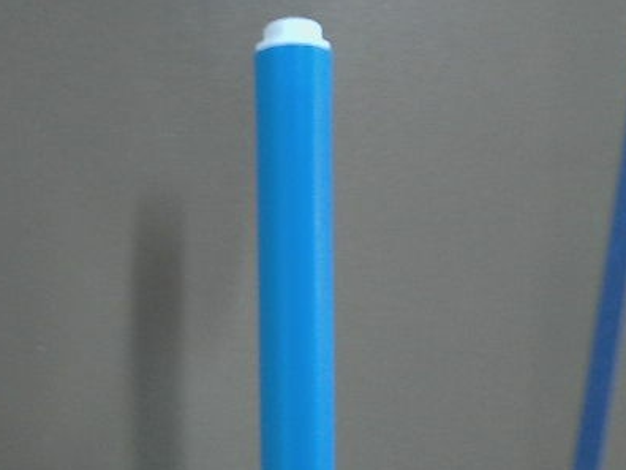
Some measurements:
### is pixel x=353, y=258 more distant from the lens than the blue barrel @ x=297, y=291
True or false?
True.

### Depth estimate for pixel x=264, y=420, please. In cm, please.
Approx. 14.4cm.

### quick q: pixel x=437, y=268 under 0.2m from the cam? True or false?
False.

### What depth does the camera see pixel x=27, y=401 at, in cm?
Approx. 22.0cm.

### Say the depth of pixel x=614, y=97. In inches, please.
Approx. 10.1in.

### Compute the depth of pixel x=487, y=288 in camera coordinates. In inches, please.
Approx. 9.8in.

